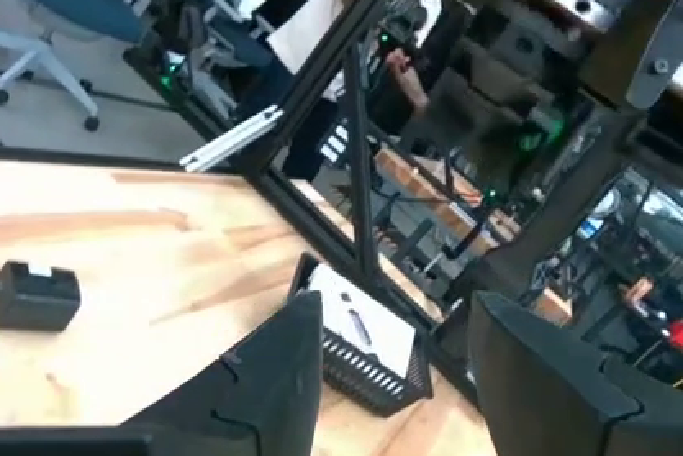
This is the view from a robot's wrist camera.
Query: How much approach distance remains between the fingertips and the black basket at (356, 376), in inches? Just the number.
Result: 11.5
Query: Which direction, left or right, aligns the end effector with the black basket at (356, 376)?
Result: left
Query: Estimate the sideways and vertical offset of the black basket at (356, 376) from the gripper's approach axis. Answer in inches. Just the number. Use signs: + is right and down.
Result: (-0.4, 8.9)
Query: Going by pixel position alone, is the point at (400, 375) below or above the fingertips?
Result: below
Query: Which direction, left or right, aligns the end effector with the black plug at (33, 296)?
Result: left
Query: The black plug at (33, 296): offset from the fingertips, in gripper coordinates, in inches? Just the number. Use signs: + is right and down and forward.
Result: (-7.6, 3.4, 6.7)
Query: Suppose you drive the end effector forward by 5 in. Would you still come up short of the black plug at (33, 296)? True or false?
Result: true
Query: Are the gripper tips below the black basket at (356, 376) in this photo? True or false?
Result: false
